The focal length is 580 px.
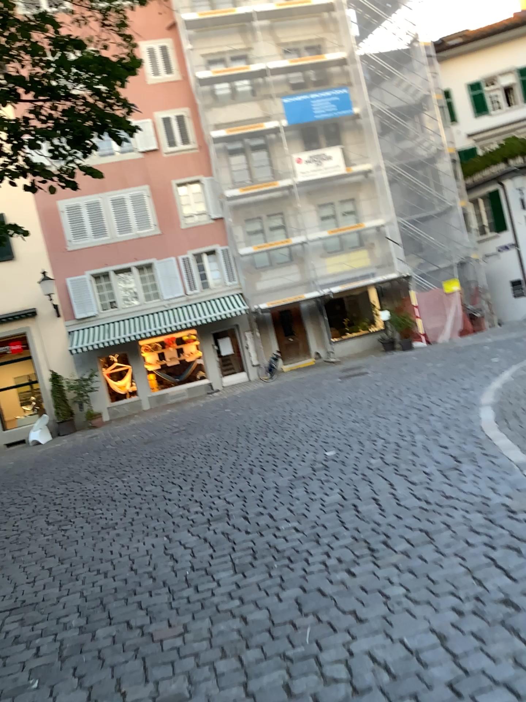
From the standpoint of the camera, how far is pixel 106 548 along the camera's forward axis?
4.67m

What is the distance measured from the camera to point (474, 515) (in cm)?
376

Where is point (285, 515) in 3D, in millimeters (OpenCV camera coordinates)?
(183, 1354, 4586)

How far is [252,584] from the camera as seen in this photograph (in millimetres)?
3439

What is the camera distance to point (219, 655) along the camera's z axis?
8.91ft

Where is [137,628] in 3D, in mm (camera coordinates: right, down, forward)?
(-676, 1541, 3158)

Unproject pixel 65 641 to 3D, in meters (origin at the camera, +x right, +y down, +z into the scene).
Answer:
(-1.05, 1.60, 3.13)

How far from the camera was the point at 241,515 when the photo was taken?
4.86 metres

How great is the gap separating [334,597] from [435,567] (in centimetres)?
57

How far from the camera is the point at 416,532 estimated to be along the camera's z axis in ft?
12.1

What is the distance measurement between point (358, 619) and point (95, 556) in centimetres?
250

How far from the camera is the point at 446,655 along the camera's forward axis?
2.33m

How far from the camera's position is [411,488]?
459 centimetres

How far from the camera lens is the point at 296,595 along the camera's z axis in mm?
3162
